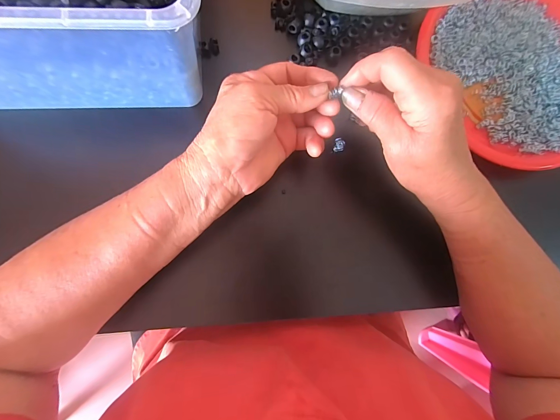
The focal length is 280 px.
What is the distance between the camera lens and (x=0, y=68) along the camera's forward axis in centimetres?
21.0

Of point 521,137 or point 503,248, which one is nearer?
point 503,248

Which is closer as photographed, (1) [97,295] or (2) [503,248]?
(1) [97,295]

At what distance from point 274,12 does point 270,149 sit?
19.4 centimetres

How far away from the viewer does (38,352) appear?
197 mm

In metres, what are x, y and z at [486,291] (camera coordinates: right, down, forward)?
(0.180, 0.071, 0.242)

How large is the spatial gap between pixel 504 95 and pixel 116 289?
1.440 ft

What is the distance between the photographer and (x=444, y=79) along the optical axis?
18.2cm

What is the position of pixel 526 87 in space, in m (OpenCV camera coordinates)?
(0.283, -0.141, 0.320)

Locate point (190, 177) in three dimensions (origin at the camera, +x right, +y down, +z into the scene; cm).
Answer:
(-6.5, -2.3, 20.3)

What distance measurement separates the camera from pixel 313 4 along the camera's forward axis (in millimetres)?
312

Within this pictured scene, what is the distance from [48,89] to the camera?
247mm

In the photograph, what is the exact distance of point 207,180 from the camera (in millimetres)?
206

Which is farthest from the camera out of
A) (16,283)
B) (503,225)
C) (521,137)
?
(521,137)

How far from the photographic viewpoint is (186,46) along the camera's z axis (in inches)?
8.26

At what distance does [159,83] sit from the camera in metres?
0.247

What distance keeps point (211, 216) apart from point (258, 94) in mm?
99

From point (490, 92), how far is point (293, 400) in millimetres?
376

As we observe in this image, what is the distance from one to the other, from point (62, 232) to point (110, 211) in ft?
0.125

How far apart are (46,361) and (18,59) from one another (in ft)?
0.721

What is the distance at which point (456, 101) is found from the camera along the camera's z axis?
179 millimetres

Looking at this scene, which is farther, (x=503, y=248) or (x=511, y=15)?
(x=511, y=15)

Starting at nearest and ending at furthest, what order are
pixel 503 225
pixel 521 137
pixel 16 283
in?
pixel 16 283 → pixel 503 225 → pixel 521 137
